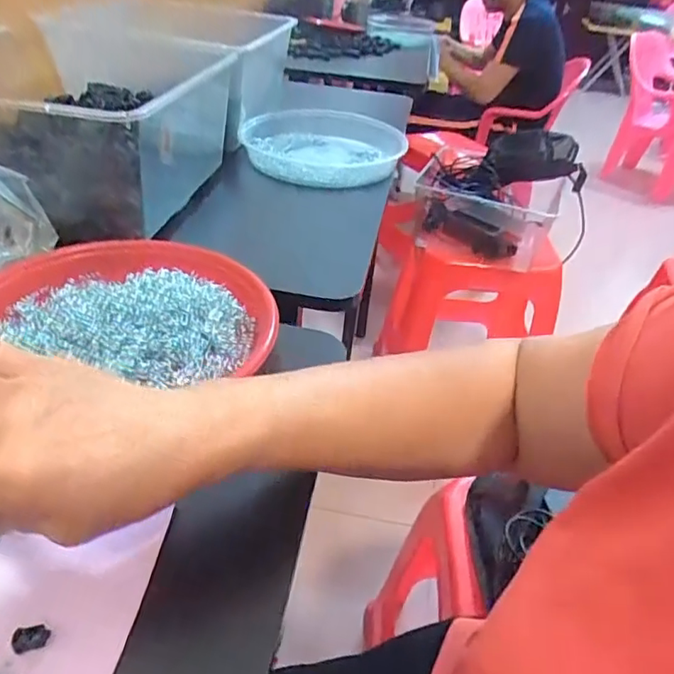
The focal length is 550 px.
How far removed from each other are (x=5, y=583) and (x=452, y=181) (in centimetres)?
114.8

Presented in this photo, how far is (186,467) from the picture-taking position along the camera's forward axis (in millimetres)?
259

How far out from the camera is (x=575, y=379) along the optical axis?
1.170 feet

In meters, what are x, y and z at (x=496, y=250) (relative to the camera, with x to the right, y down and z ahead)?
(0.359, -0.195, 1.241)

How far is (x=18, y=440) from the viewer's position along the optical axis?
230 mm

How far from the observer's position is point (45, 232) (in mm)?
519

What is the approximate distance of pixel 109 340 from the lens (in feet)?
1.324

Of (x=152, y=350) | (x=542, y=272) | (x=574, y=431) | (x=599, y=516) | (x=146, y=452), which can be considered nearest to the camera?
(x=599, y=516)

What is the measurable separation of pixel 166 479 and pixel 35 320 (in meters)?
0.240

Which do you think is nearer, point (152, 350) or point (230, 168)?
point (152, 350)

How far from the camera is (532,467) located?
34.7cm

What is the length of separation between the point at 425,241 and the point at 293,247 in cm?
46.9

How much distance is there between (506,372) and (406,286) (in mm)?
1036

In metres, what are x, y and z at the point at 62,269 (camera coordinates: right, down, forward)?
(-0.238, -0.058, 0.481)

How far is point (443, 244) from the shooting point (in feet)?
4.051

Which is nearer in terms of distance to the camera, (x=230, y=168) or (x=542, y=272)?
(x=230, y=168)

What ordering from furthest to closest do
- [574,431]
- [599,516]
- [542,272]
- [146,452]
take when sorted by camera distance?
[542,272], [574,431], [146,452], [599,516]

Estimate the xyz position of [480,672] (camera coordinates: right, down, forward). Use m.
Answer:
(0.066, 0.154, 0.254)

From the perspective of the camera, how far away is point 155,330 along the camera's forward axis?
0.415 metres

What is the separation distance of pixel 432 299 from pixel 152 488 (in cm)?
120.8

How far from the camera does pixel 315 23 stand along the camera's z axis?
142.2cm

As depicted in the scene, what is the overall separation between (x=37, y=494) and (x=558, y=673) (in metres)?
0.215

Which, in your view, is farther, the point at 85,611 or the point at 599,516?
the point at 85,611
